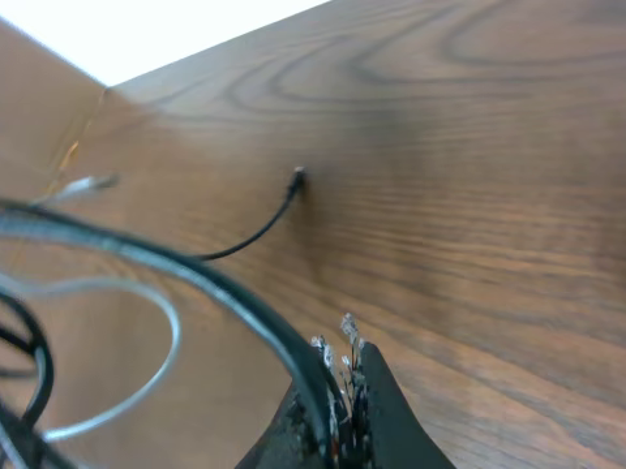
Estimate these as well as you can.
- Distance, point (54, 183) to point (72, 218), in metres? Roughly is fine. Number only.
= 0.21
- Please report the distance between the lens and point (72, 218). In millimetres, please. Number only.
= 700
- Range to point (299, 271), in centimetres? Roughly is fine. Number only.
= 32
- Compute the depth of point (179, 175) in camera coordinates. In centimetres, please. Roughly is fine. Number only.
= 51
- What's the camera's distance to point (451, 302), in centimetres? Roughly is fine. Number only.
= 23
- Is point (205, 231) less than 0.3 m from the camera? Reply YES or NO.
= NO
